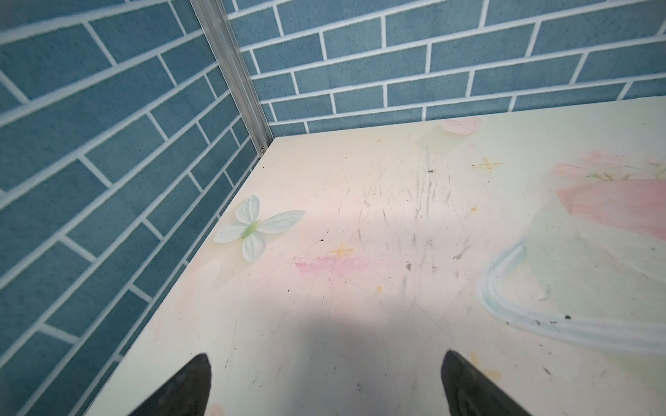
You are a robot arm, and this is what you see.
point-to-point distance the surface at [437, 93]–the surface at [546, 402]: 38.5cm
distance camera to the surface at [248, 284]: 24.2cm
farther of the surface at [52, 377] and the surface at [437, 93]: the surface at [437, 93]
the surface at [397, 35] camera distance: 33.7cm
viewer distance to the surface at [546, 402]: 13.5cm
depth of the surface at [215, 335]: 21.2cm
